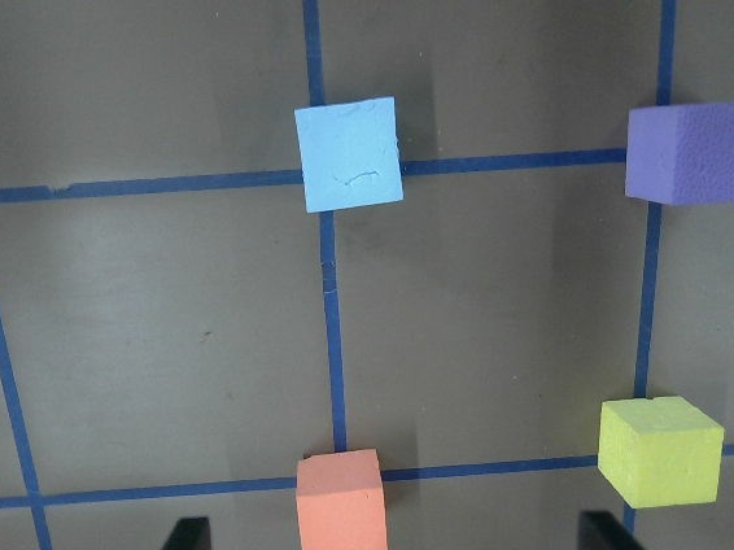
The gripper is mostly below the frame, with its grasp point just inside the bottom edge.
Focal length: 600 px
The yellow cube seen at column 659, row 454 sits 33.1 cm from the gripper's fingertips.
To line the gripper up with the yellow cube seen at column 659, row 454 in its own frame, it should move 20.5 cm right and 6.5 cm down.
